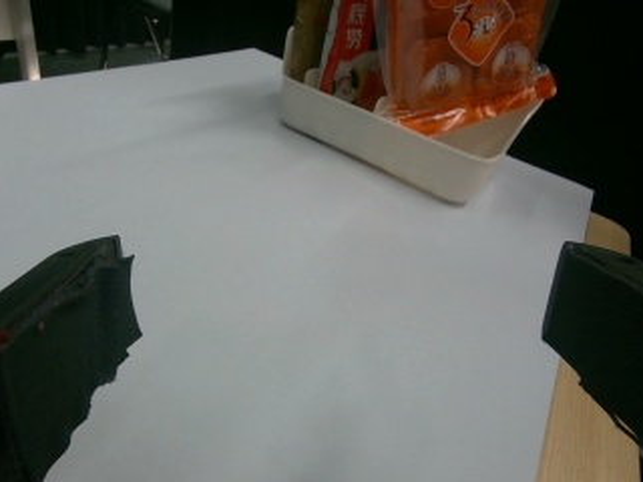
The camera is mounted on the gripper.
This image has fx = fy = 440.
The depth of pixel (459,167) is 37.6 centimetres.
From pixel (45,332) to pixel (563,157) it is 64.5 centimetres.
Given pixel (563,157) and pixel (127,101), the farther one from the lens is pixel (563,157).
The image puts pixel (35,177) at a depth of 28.7 centimetres.
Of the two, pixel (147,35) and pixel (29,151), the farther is pixel (147,35).
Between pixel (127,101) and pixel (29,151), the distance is 13.1 centimetres.
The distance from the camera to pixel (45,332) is 6.0 centimetres.
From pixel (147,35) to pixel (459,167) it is 251.3 centimetres.
